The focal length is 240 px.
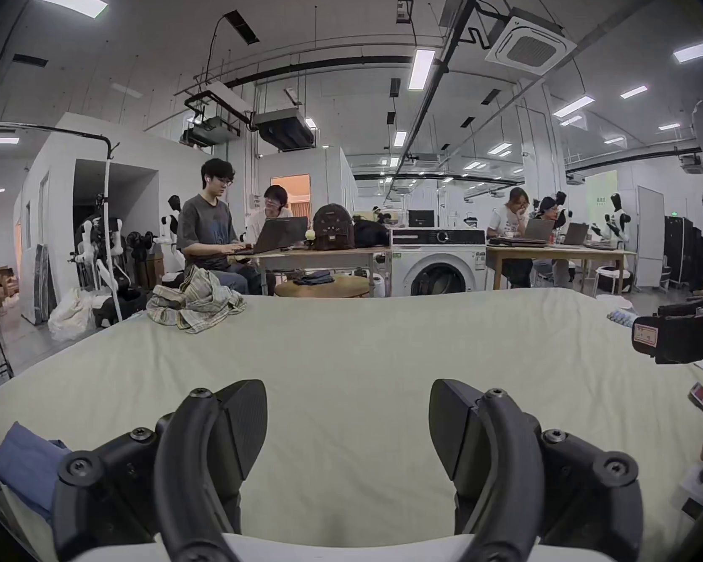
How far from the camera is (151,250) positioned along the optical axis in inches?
135.41

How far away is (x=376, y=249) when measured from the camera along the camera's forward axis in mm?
1344

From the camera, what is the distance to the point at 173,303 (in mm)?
684

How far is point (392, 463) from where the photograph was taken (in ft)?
0.773

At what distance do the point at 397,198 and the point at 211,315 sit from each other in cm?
760.9

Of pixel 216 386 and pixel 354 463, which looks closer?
pixel 354 463

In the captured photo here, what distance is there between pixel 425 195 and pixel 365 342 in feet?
25.556

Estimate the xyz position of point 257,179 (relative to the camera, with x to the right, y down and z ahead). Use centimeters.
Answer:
(-253.0, -275.1, 576.3)

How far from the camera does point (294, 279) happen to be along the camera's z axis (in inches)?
78.95

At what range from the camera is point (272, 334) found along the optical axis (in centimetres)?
62.1

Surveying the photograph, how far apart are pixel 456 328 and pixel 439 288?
839 mm

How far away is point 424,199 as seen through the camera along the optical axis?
290.03 inches

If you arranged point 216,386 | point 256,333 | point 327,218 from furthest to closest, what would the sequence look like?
point 327,218 → point 256,333 → point 216,386

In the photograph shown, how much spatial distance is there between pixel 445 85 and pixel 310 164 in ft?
14.727

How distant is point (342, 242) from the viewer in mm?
1324

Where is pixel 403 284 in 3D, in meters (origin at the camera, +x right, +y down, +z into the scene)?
(0.299, 0.021, 1.371)

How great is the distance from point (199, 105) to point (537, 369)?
6.293 metres

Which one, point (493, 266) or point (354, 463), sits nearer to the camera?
point (354, 463)

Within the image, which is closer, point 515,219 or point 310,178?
point 515,219

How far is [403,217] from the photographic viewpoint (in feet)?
23.269

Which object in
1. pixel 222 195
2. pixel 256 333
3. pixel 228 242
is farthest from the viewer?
pixel 222 195

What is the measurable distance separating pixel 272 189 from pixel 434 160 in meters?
7.097

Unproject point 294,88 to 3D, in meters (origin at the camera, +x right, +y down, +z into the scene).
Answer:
(-1.505, -5.149, 4.928)
